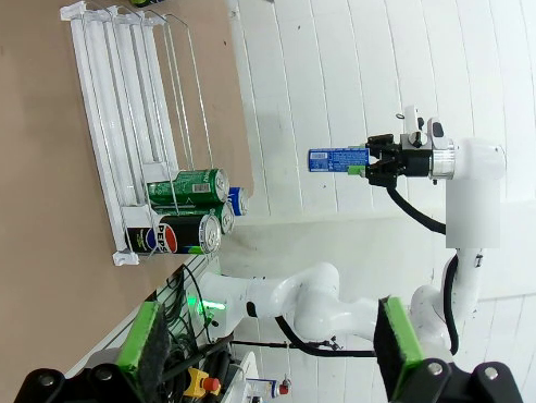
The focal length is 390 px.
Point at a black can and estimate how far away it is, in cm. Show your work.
Pixel: (182, 234)
Edge pixels: (128, 237), (221, 233)
Size in the image = √((221 - 128)² + (237 - 233)²) = 93 px
Real size ≈ 13.7 cm
Distance from the camera = focal length · real size / size in the image = 390 · 13.7 / 93 = 57.5 cm
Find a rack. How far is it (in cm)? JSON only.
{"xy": [119, 39], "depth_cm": 58.9}
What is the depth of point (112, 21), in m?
0.566
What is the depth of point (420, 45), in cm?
162.6
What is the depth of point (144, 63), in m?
0.653
